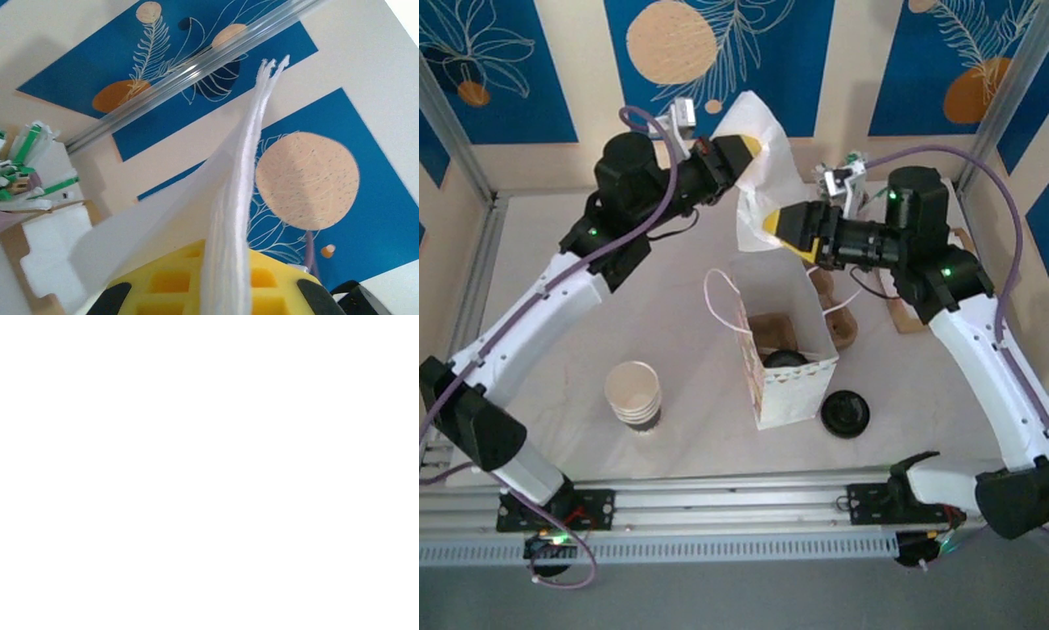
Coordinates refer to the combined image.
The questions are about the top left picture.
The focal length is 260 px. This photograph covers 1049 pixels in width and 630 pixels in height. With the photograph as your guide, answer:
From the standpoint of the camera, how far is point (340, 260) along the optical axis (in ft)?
1.949

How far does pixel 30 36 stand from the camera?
0.424 meters

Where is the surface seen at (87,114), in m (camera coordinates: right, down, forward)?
(-0.334, -0.116, 0.699)

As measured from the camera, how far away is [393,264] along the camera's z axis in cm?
56.8

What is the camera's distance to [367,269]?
0.578 metres

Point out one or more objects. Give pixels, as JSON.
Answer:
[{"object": "sheet", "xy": [239, 197]}]

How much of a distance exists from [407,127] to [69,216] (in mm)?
816

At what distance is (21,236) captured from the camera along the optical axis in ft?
1.510

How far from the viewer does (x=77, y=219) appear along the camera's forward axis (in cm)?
62.1

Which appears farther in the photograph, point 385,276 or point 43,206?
point 385,276

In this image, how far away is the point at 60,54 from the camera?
48.3 cm

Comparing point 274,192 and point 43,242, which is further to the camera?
point 274,192

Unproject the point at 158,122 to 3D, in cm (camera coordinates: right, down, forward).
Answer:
(-14.7, -10.0, 74.4)

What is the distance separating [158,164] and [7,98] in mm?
369

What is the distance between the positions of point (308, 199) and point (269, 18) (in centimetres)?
46.8

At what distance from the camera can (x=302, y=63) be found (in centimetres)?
66.1

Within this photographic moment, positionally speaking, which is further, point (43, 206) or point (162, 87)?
point (162, 87)

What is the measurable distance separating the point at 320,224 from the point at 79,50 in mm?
645
